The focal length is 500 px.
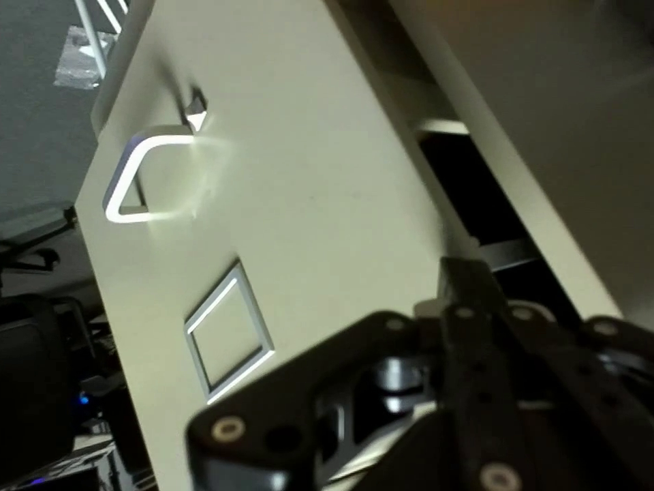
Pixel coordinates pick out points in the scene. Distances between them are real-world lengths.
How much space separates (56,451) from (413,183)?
81.97 inches

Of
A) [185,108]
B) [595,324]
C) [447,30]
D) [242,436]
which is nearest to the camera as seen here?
[242,436]

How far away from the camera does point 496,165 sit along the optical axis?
8.19 inches

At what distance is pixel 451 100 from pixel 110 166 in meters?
0.328

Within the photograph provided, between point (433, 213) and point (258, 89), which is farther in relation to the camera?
point (258, 89)

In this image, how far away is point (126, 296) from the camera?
0.471 meters

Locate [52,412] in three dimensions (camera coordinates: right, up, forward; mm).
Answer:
(-992, -607, 1897)

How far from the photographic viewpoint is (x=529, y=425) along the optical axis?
87mm

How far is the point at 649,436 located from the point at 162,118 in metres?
0.337

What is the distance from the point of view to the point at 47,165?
212.0 cm

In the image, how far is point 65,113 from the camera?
6.290ft

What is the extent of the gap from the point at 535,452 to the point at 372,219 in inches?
5.39

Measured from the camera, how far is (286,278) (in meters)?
0.265

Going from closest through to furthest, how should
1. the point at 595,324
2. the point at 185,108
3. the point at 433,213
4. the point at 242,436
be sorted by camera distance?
the point at 242,436
the point at 595,324
the point at 433,213
the point at 185,108

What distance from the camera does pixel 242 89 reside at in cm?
27.0

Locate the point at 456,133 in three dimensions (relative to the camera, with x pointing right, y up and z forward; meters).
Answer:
(0.058, 0.050, 0.220)

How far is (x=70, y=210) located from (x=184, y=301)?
2331 mm

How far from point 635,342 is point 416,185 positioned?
0.098 m

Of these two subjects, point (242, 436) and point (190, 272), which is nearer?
point (242, 436)

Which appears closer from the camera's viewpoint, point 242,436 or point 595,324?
point 242,436

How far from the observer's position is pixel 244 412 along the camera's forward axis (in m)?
0.091

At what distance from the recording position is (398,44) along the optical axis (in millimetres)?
240

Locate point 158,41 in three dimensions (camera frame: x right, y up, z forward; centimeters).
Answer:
(-10.9, 13.3, 33.5)
